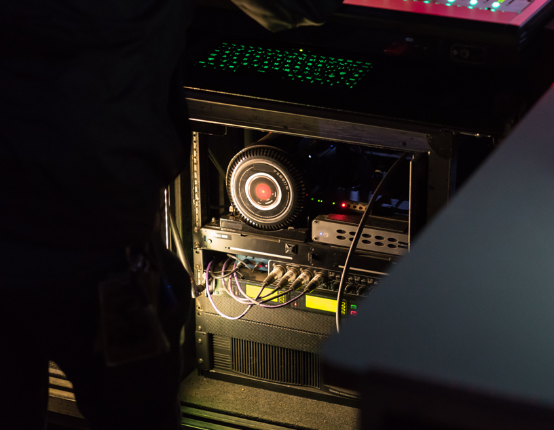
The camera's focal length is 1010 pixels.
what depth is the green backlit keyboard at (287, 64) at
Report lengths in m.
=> Roughly 2.03 m from the viewpoint.
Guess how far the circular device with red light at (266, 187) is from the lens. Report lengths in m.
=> Roughly 2.18 m from the viewpoint.
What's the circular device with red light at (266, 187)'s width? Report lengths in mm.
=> It measures about 192 mm.
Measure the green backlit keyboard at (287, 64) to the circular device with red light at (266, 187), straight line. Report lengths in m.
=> Straight line: 0.29 m.
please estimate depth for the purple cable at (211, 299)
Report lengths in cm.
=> 236 cm, roughly.
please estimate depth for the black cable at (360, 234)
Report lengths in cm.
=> Estimated at 208 cm.
